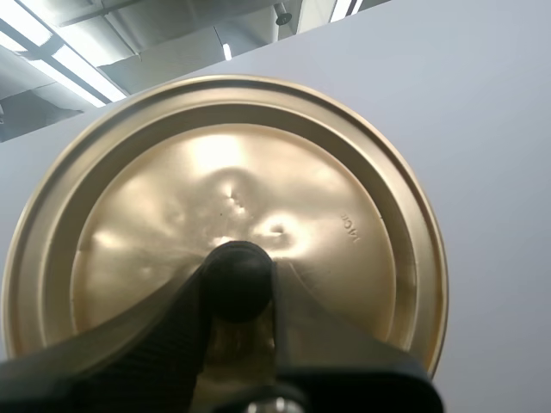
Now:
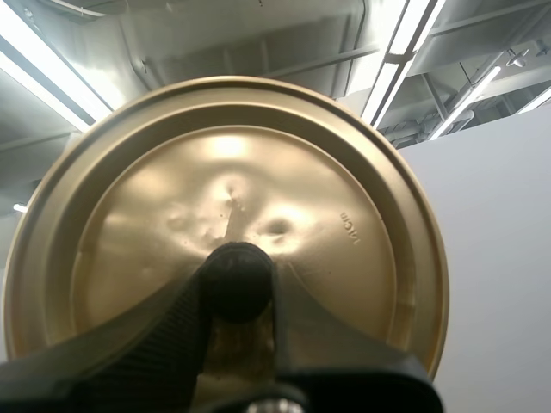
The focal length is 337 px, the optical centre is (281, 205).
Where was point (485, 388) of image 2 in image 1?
[475, 281]
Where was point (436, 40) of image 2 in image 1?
out of view
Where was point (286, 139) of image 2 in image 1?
moved
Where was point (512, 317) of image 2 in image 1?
[507, 204]
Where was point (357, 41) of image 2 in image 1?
out of view
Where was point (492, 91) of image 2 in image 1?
out of view
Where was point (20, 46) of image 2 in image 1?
out of view
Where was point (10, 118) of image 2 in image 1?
out of view
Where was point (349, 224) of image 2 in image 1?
moved
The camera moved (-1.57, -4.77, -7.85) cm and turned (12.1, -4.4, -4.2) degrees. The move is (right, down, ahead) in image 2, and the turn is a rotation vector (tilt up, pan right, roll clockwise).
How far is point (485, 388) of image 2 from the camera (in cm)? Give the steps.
In image 1: (475, 281)
Lens distortion: small
Corrected for the turn = (475, 281) rotated by (-12.1, 4.4, 4.2) degrees = (519, 385)
Disparity in x = 519 - 485 = 34 px
Pixels from centre = 519 - 281 = 238 px
Depth = (focal length × move right - pixels from centre × move ahead) / disparity = (337 × (-1.57) - 238 × (-7.85)) / 34 = (-529.09 - (-1868.3)) / 34 = 1339.21 / 34 = 39.4 cm
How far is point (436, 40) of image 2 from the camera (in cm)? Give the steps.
In image 1: out of view, so can't triangulate
Depth by eye ≈ 241.4 cm
